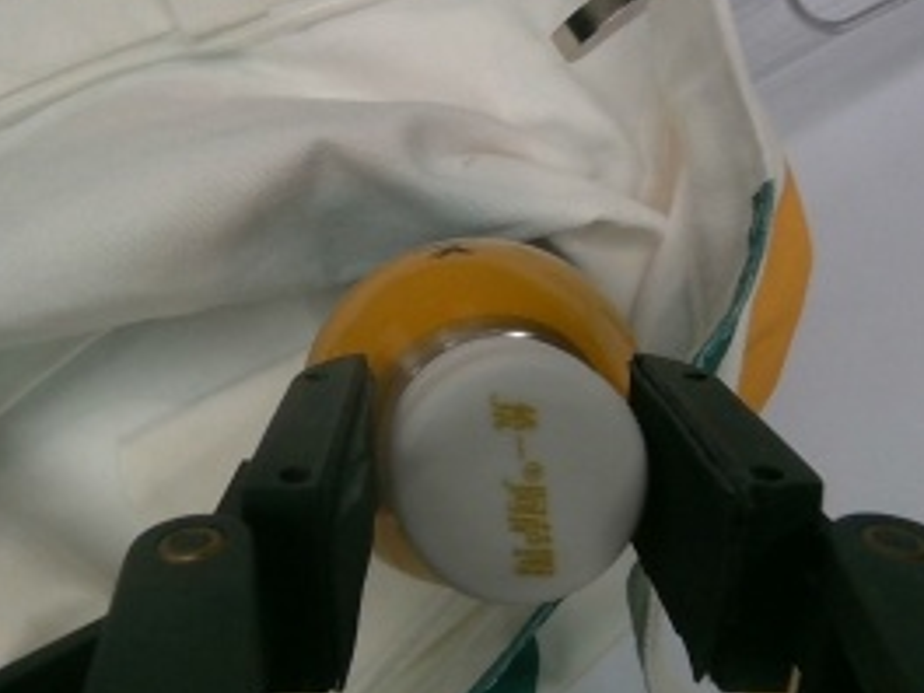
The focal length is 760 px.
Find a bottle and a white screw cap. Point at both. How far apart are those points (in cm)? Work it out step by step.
Bottle: at (544, 516), depth ≈ 8.9 cm
White screw cap: at (516, 463), depth ≈ 8.9 cm
Offset across the image ≈ 0.7 cm
Depth offset = 8.9 - 8.9 = 0.0 cm
Total distance = sqrt(offset across the image^2 + depth offset^2) = sqrt(0.7^2 + 0.0^2) = 0.7 cm
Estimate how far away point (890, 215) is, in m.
0.255
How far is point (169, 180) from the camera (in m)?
0.151
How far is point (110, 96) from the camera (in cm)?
19.9
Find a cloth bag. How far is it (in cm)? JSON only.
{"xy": [43, 215], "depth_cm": 15.1}
